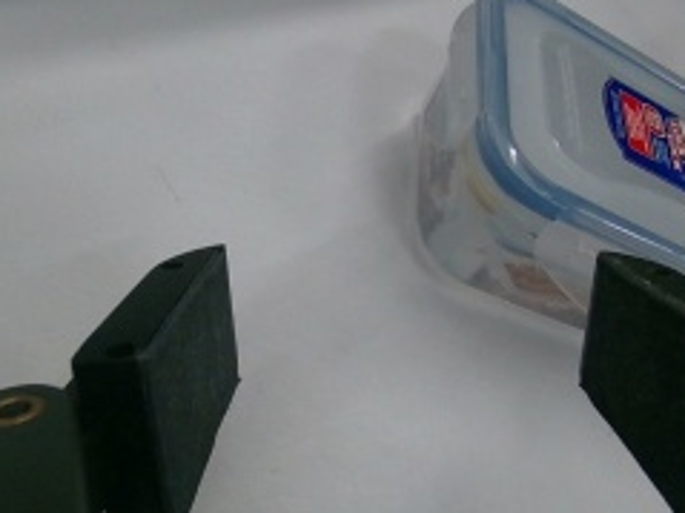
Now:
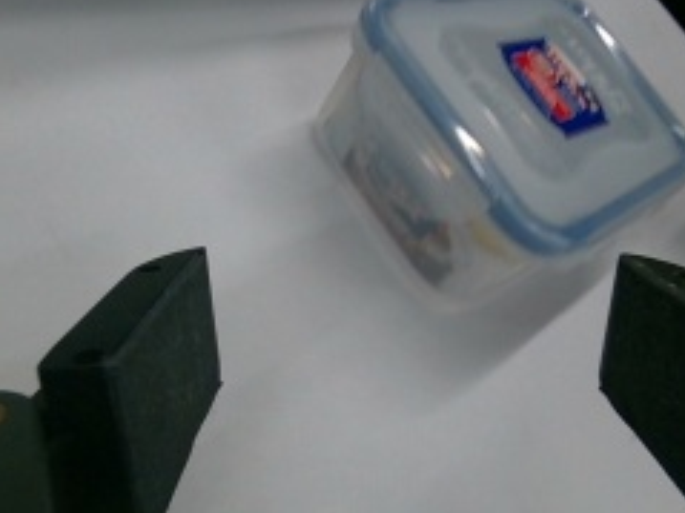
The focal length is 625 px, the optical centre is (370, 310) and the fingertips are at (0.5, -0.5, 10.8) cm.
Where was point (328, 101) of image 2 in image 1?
[431, 90]
